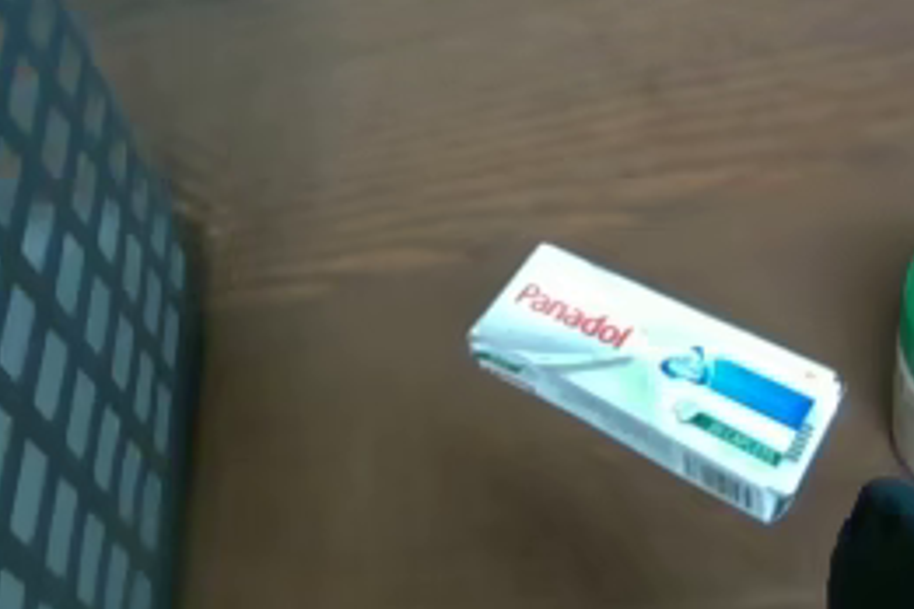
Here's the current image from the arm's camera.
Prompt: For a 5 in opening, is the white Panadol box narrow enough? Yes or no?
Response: yes

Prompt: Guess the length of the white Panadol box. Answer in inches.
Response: 4.8

